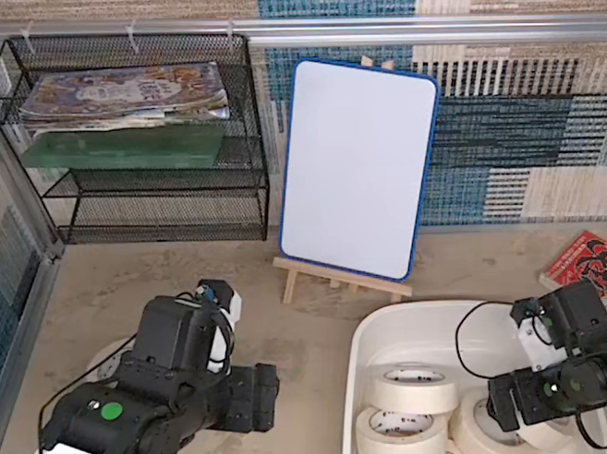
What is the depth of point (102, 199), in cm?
120.9
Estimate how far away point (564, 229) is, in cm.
126.6
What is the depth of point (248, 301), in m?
1.142
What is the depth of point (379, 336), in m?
1.009
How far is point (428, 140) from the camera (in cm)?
97.6
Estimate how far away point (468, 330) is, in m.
0.816
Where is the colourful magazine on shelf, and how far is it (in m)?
(105, 94), 0.870 m
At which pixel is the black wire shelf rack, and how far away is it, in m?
(126, 139), 1.021 m
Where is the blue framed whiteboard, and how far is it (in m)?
(365, 137), 0.970 m
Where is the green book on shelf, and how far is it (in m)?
(198, 146), 1.020 m
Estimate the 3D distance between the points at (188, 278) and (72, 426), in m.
0.685
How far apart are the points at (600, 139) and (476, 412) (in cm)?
52.9
